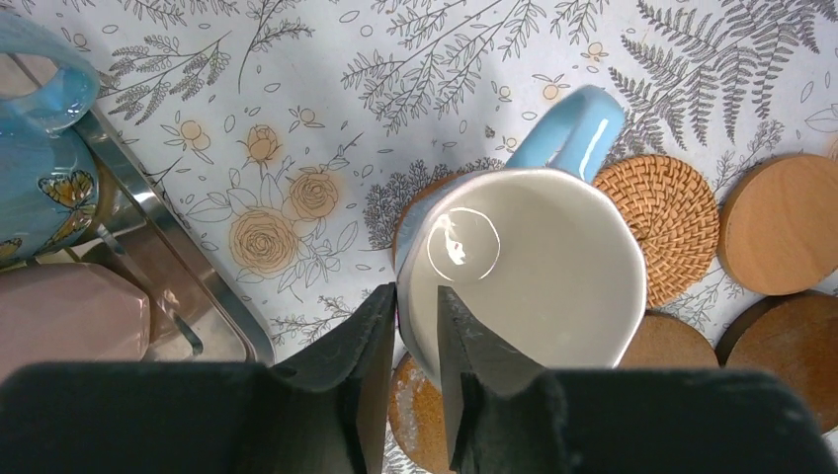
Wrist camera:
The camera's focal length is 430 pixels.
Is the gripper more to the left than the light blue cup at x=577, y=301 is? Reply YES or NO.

YES

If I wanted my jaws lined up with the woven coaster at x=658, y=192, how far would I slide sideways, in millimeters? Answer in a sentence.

The lateral shift required before the jaws line up with the woven coaster at x=658, y=192 is 144 mm right.

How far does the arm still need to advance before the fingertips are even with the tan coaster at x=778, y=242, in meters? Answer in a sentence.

In the gripper's forward direction, the gap from the tips to the tan coaster at x=778, y=242 measures 0.087 m.

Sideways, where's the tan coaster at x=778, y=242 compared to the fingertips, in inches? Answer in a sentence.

The horizontal offset in the image from the tool tip to the tan coaster at x=778, y=242 is 8.9 in right.

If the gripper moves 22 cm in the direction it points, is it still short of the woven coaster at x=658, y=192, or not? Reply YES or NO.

NO

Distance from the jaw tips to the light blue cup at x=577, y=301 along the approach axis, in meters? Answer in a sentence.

Along the gripper's pointing direction, the light blue cup at x=577, y=301 lies ahead of the fingertips by 0.007 m.

